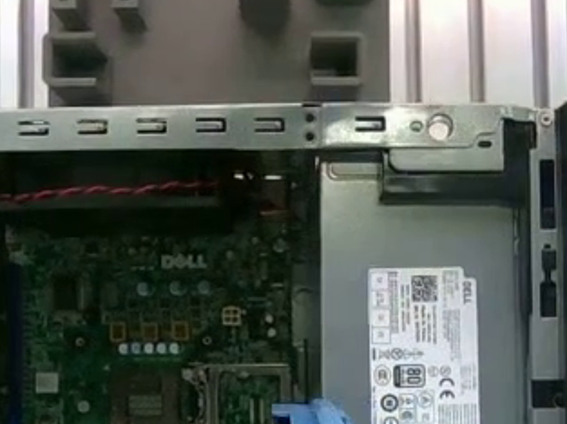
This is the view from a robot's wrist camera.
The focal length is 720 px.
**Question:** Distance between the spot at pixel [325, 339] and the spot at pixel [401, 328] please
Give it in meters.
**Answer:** About 0.030 meters apart.

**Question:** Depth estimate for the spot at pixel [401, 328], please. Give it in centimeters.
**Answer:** 27.8 centimeters or so.

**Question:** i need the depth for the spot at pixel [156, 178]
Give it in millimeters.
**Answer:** Roughly 285 millimeters from the viewpoint.

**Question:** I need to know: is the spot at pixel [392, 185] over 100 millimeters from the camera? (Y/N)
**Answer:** Y

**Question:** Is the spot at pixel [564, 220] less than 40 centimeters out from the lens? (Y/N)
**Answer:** Y

